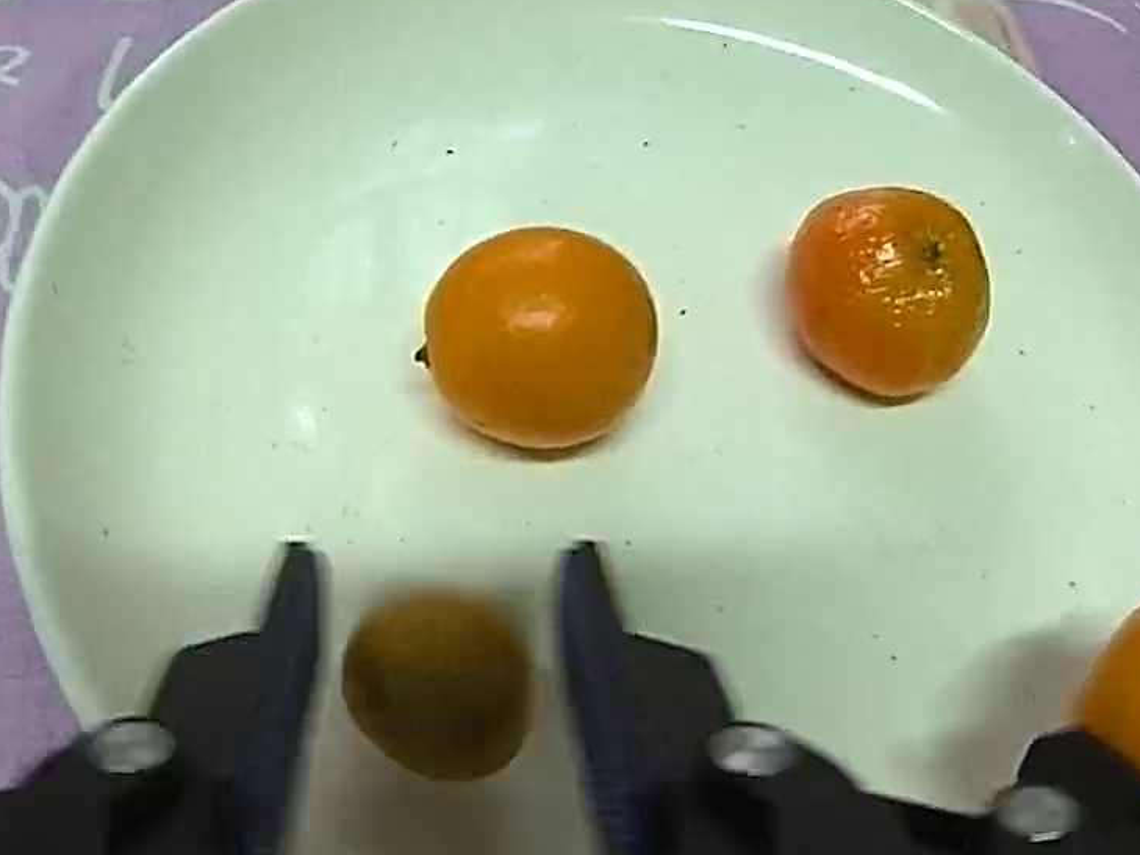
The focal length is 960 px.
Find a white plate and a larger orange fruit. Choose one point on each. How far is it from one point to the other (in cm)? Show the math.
White plate: at (907, 583), depth ≈ 15.9 cm
Larger orange fruit: at (543, 336), depth ≈ 15.0 cm
Offset in the image plane ≈ 8.5 cm
Depth offset = 15.9 − 15.0 = 0.9 cm
Straight-line distance = √(offset in the image plane² + depth offset²) = √(8.5² + 0.9²) = 8.5 cm
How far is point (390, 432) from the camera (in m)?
0.175
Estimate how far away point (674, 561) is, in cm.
16.1
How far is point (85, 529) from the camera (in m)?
0.137
